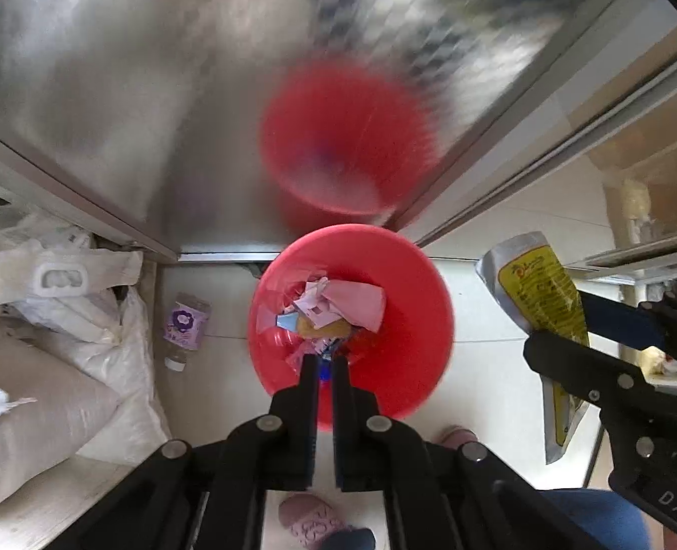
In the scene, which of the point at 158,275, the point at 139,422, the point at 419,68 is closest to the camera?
the point at 419,68

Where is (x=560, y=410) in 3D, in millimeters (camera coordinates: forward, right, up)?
(108, 108, -64)

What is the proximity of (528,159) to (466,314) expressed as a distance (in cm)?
44.2

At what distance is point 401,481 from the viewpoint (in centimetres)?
5.7

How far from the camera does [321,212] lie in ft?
1.014

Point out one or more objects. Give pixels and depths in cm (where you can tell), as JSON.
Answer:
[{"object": "red bin", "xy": [421, 297]}, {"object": "white sacks", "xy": [19, 373]}, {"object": "shiny cabinet door", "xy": [170, 97], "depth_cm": 12.2}, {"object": "bottle", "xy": [185, 327], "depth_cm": 48.9}]

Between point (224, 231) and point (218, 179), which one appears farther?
point (224, 231)

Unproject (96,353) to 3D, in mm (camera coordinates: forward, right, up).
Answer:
(331, -348, -111)

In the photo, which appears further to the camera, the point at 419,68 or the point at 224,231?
the point at 224,231

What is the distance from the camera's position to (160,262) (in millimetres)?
483

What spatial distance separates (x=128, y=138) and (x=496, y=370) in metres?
0.697

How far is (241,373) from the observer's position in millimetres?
499

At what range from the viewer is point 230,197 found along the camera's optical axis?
264 millimetres

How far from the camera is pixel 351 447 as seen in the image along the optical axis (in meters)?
0.073

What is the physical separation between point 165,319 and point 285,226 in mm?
315

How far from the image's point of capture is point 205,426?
0.476 m

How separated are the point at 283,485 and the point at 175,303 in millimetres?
509

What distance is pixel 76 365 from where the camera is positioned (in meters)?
0.304
